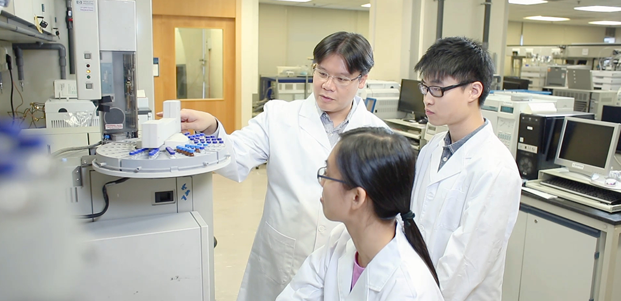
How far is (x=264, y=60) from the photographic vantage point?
8.19 meters

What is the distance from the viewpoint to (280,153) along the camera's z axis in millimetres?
1487

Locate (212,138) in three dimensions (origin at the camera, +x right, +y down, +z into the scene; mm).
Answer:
(-297, -36, 1382)

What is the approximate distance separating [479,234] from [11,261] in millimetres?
1177

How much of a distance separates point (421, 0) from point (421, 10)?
3.9 inches

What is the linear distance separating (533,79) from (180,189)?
6423 mm

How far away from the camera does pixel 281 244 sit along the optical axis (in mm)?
1465

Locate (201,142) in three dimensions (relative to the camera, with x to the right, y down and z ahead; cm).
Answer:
(-31, -2, 130)

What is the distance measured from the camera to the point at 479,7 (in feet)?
15.5

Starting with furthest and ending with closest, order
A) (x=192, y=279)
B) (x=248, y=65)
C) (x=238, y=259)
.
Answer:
(x=248, y=65)
(x=238, y=259)
(x=192, y=279)

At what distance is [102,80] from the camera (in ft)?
4.42

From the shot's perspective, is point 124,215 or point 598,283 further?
point 598,283

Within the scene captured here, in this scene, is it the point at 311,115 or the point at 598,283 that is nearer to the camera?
the point at 311,115

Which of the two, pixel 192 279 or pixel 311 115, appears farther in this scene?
pixel 311 115

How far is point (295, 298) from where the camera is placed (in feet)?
3.44

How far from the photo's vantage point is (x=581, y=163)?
240 centimetres

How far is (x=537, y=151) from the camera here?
258 cm

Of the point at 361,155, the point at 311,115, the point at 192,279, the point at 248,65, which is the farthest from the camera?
the point at 248,65

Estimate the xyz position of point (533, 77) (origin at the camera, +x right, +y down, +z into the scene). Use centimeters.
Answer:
(321, -105, 655)

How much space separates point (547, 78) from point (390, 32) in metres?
2.75

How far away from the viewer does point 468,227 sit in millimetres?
1273

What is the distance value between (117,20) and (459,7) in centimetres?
404

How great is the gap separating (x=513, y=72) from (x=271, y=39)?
16.5 feet
